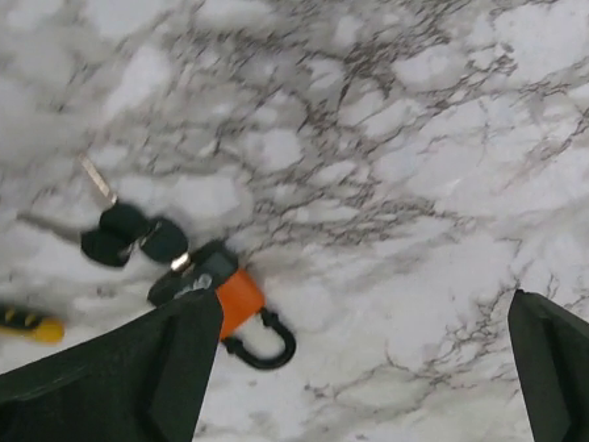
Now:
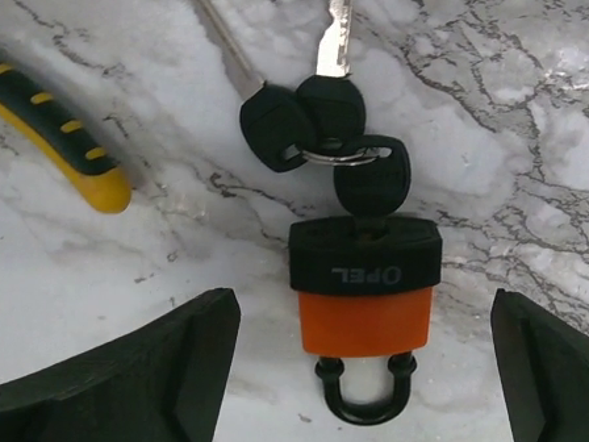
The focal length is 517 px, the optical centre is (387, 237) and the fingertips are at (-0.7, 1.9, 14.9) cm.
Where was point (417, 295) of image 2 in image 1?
[232, 280]
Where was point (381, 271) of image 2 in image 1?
[198, 281]
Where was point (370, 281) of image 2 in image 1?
[197, 290]
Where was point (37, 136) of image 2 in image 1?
out of view
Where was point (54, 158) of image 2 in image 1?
[12, 333]
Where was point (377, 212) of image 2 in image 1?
[178, 255]
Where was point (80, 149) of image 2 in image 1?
[20, 321]
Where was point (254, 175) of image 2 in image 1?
[116, 275]
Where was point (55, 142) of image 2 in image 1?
[7, 324]
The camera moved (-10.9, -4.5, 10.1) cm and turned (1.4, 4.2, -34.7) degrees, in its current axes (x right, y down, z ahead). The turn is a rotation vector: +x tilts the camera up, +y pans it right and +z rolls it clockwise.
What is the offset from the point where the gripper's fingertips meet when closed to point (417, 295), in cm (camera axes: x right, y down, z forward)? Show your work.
In image 1: (232, 280)
Lens distortion: small
Corrected for the turn = (232, 280) rotated by (-1.4, -4.2, 34.7) degrees = (191, 183)
Shift in x = 191 - 417 = -226 px
Pixels from centre = 191 - 387 = -196 px
Depth = (focal length * move right - pixels from centre * move ahead) / shift = (517 * (-10.9) - (-196) * 10.1) / (-226) = (-5635.3 - (-1979.6)) / (-226) = -3655.7 / (-226) = 16.2 cm
Right of the camera = (x - centre x) * depth / focal length = (417 - 387) * 16.2 / 517 = 0.9 cm
Down from the camera = (y - centre y) * depth / focal length = (295 - 237) * 16.2 / 517 = 1.8 cm
Offset = (right, down, depth) - fingertips = (0.9, 1.8, 16.2) - (-0.7, 1.9, 14.9) = (1.6, -0.1, 1.3) cm
Would the fingertips close on that exact spot? maybe
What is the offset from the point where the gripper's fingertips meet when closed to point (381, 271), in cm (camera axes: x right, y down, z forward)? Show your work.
In image 1: (198, 281)
Lens distortion: small
Corrected for the turn = (198, 281) rotated by (-1.4, -4.2, 34.7) degrees = (161, 164)
Shift in x = 161 - 381 = -220 px
Pixels from centre = 161 - 387 = -226 px
Depth = (focal length * move right - pixels from centre * move ahead) / shift = (517 * (-10.9) - (-226) * 10.1) / (-220) = (-5635.3 - (-2282.6)) / (-220) = -3352.7 / (-220) = 15.2 cm
Right of the camera = (x - centre x) * depth / focal length = (381 - 387) * 15.2 / 517 = -0.2 cm
Down from the camera = (y - centre y) * depth / focal length = (271 - 237) * 15.2 / 517 = 1.0 cm
Offset = (right, down, depth) - fingertips = (-0.2, 1.0, 15.2) - (-0.7, 1.9, 14.9) = (0.5, -0.9, 0.3) cm
Would the fingertips close on that exact spot? maybe
